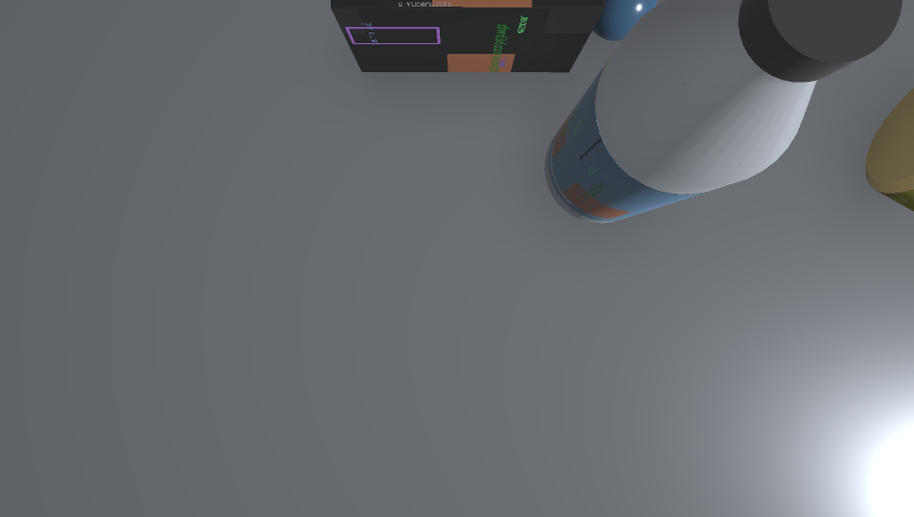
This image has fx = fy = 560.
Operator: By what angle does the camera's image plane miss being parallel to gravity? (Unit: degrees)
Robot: ~89°
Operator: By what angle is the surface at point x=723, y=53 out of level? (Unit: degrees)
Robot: ~64°
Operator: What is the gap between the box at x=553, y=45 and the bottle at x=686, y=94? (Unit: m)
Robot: ~0.027 metres
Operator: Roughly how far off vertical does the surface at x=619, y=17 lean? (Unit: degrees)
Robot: ~40°
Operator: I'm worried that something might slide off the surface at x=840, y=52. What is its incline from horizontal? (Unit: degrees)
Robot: ~0°
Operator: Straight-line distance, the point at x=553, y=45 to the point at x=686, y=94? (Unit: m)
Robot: ~0.146 metres
